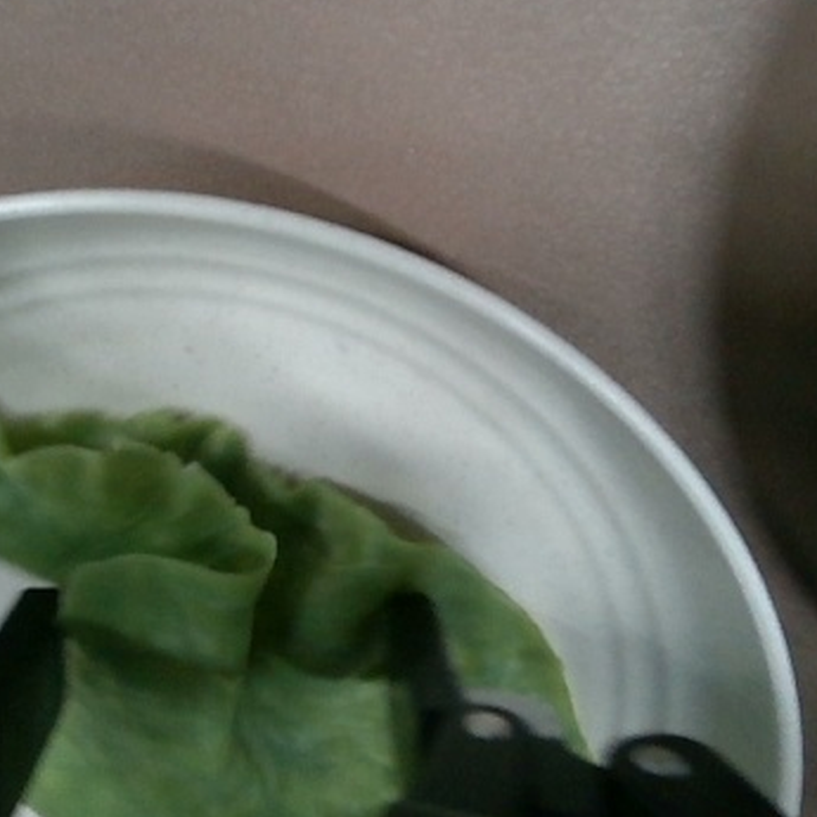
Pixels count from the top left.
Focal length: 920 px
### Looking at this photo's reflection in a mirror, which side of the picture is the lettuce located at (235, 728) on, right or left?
Right

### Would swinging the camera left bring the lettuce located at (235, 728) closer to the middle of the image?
Yes

